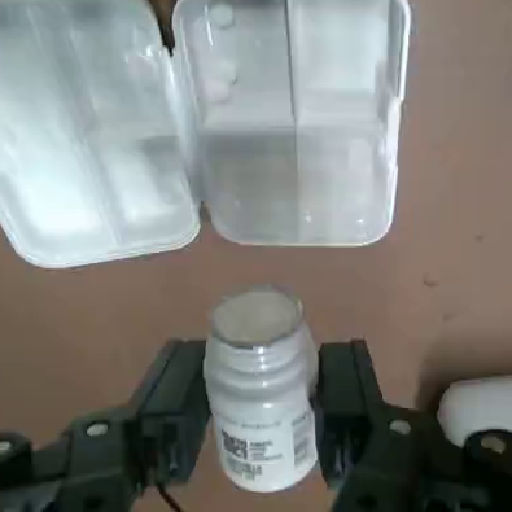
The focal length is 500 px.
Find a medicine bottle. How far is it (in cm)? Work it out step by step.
Location: (256, 397)
Edge pixels: (206, 390), (314, 390)
Size in the image = 314 - 206 = 108 px
Physical size ~ 2.6 cm
Depth = focal length * physical size / size in the image = 500 * 2.6 / 108 = 12.0 cm
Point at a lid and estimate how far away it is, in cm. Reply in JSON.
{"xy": [48, 122], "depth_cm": 17.6}
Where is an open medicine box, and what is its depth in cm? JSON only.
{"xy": [297, 110], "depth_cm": 17.8}
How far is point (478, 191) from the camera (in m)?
0.230
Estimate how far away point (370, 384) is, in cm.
12.1
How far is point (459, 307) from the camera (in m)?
0.284
